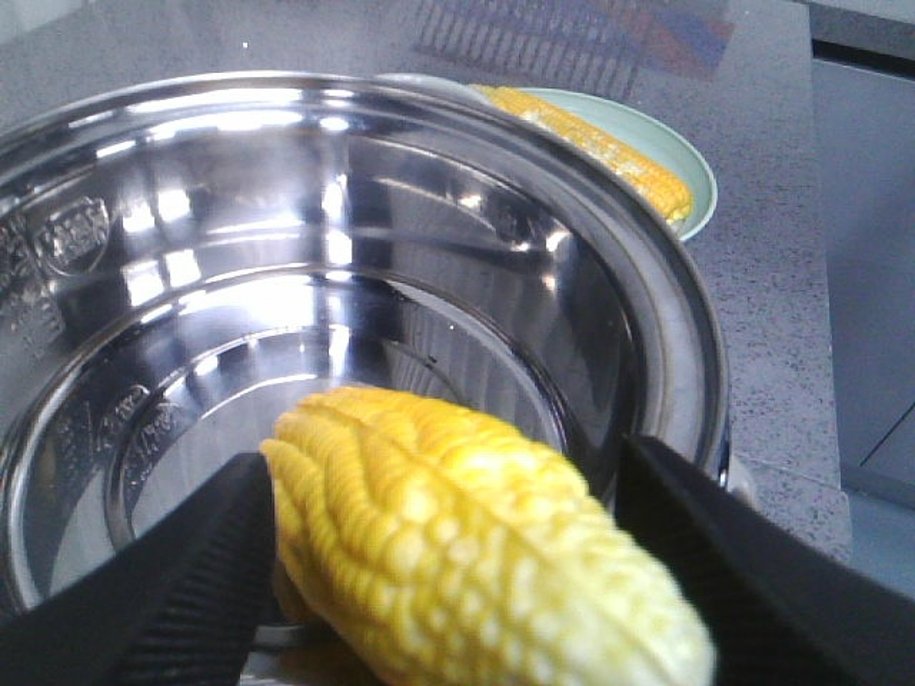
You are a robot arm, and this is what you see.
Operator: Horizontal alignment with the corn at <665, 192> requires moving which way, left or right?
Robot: right
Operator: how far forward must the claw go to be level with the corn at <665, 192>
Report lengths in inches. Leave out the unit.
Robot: 11.9
